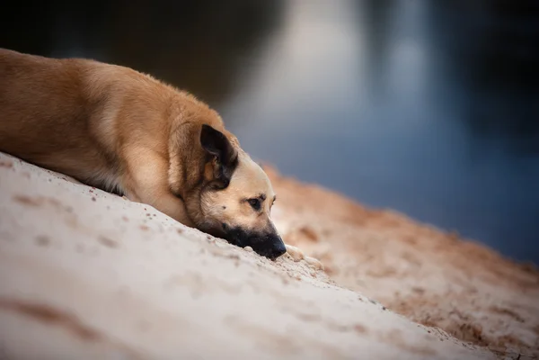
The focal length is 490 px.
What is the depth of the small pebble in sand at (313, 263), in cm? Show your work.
Edges: (304, 256), (324, 269)
Real size ≈ 18.9 cm
Size in pixels = √((324 − 304)² + (269 − 256)²) = 24 px
Distance from the camera = focal length × real size ÷ size in pixels = 490 × 18.9 ÷ 24 = 385.9 cm
